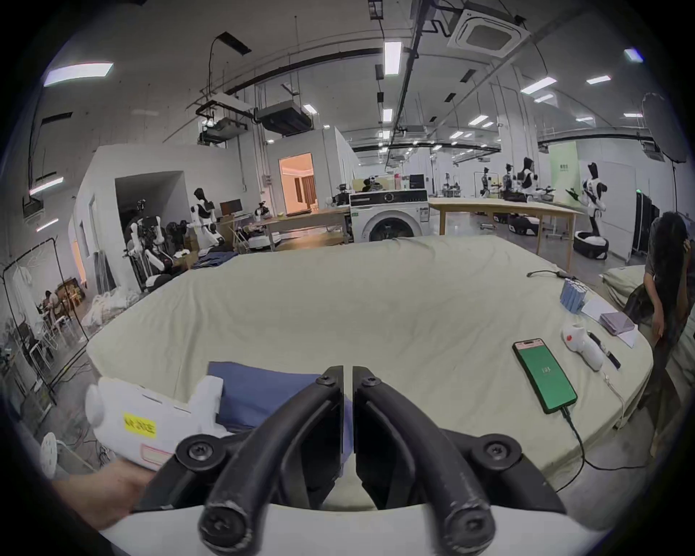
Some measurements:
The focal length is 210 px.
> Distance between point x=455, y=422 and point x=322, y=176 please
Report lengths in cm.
approximately 663.2 centimetres
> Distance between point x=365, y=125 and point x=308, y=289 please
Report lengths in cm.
approximately 868.4 centimetres
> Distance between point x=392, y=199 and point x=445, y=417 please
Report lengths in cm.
approximately 141.0 centimetres
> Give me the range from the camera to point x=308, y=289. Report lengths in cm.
approximately 65.3 centimetres
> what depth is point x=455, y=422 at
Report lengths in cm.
approximately 20.9 centimetres
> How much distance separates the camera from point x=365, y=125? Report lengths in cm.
approximately 675.4 centimetres
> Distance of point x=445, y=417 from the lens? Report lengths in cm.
approximately 22.1 centimetres
